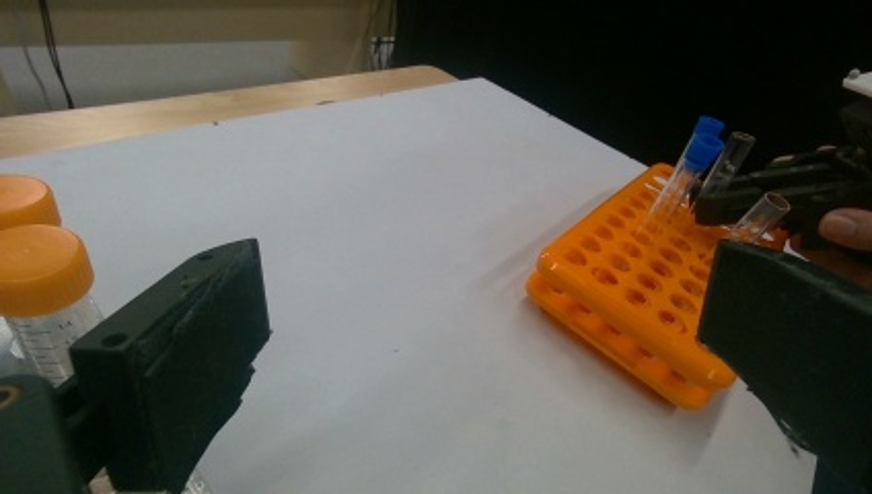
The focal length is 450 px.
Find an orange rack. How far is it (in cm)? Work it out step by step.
Position in the image: (620, 278)
Edges: (587, 216), (730, 381)
Size in the image = sqrt((730 - 587)^2 + (381 - 216)^2) = 218 px
Real size ≈ 13.6 cm
Distance from the camera = focal length * real size / size in the image = 450 * 13.6 / 218 = 28.1 cm
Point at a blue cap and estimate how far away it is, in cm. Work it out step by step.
Position in the image: (706, 147)
Edges: (686, 166), (715, 137)
Size in the image = sqrt((715 - 686)^2 + (166 - 137)^2) = 41 px
Real size ≈ 2.3 cm
Distance from the camera = focal length * real size / size in the image = 450 * 2.3 / 41 = 25.2 cm
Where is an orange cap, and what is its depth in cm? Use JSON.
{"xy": [46, 272], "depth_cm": 10.0}
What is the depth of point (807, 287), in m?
0.070
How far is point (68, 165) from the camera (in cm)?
32.1
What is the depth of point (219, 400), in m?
0.072
